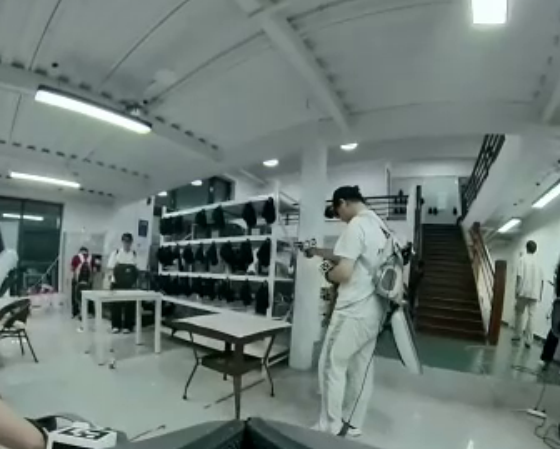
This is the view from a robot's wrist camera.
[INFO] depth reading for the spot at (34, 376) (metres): 1.37
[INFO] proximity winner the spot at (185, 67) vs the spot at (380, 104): spot at (185, 67)
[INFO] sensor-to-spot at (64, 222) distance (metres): 4.08
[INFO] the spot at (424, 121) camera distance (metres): 2.46
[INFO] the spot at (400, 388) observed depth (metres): 2.09
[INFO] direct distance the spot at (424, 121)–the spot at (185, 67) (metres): 2.29
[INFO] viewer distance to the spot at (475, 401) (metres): 1.72
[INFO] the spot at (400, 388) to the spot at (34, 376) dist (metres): 3.63
